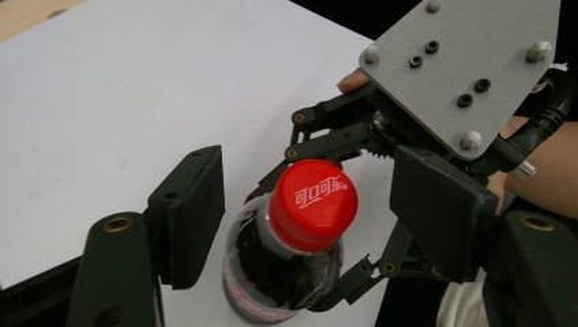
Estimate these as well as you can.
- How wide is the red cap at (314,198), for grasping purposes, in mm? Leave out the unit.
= 30
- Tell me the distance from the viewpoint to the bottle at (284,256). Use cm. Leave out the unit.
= 12.7
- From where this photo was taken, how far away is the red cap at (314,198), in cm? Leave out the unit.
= 10.8
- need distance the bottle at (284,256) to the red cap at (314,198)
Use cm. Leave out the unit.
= 3.6
